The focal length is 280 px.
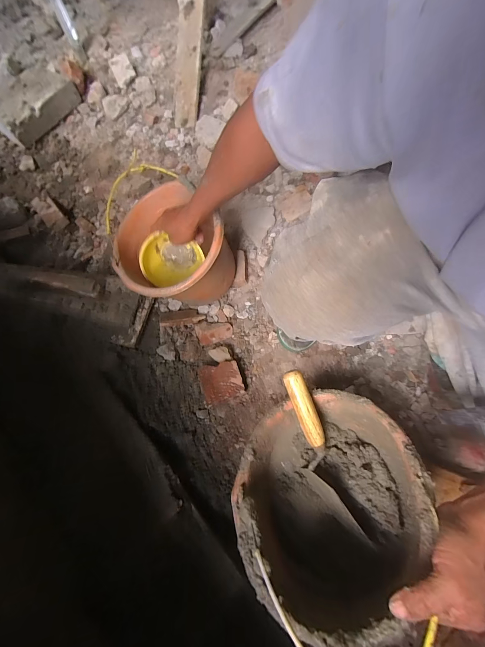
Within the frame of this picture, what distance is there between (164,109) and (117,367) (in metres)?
0.852

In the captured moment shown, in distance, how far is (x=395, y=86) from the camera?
164 millimetres

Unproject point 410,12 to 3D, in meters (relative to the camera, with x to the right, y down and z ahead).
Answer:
(0.080, -0.148, 0.135)

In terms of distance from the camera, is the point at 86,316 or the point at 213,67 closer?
the point at 86,316

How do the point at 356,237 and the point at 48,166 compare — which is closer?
the point at 356,237

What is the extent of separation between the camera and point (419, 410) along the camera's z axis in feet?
1.876

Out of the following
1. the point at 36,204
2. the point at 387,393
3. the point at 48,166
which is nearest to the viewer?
the point at 387,393

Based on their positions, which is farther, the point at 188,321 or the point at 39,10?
the point at 39,10

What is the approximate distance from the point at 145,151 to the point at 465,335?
97.4cm

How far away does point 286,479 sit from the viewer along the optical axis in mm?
467

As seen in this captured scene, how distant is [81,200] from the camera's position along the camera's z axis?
0.873 metres

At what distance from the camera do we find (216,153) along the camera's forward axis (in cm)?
39.6

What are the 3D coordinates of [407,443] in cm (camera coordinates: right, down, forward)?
(21.3, 15.6, 36.5)

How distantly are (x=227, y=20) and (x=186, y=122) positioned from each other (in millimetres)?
457

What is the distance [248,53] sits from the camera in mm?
977

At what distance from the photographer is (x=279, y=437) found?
19.21 inches

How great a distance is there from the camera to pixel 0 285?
2.340ft

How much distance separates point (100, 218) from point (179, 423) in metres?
0.637

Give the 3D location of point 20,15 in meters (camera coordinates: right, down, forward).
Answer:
(-0.887, -1.233, 1.130)

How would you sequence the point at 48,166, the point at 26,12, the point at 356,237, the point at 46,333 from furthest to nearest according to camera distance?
1. the point at 26,12
2. the point at 48,166
3. the point at 46,333
4. the point at 356,237

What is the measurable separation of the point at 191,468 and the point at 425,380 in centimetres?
51.6

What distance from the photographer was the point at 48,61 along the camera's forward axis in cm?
107.4

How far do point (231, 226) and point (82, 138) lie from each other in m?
0.620
